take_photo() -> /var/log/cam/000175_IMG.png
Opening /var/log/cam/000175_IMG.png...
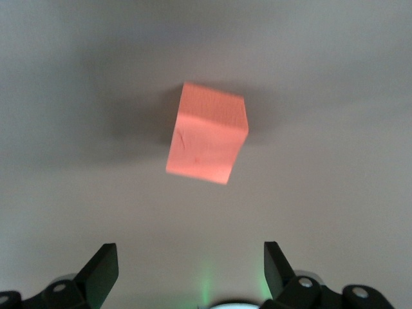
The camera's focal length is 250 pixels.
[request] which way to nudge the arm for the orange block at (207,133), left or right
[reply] right
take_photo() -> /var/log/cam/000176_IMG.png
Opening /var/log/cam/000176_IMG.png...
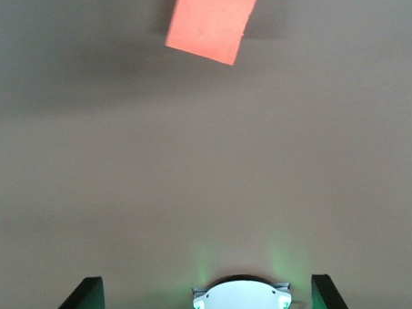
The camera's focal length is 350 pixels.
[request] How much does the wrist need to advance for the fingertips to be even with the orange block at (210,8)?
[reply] 13.0 centimeters
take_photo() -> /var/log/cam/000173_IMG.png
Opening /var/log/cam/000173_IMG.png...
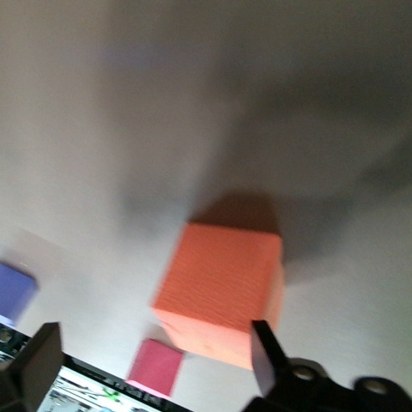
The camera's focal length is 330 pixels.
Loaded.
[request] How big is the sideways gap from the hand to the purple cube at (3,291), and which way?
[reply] 22.2 centimeters to the left
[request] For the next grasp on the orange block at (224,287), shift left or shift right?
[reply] right
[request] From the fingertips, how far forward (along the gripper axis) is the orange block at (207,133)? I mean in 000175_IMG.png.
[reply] 4.9 centimeters
